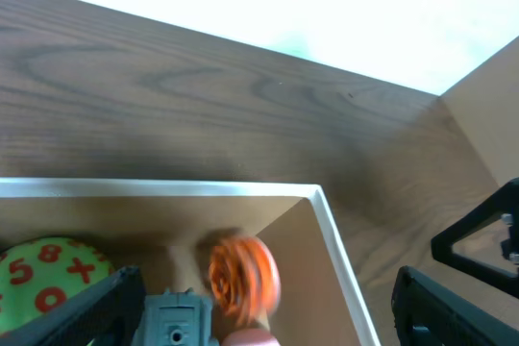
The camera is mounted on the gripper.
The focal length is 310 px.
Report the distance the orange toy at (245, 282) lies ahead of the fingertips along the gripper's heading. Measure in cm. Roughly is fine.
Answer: ~8 cm
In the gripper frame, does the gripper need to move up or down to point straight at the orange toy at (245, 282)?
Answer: Down
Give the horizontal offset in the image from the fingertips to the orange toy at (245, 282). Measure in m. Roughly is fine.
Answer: Left by 0.01 m
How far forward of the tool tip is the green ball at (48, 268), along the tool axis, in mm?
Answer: ~36 mm
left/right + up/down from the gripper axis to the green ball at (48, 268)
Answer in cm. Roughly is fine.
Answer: Left by 10 cm and down by 3 cm
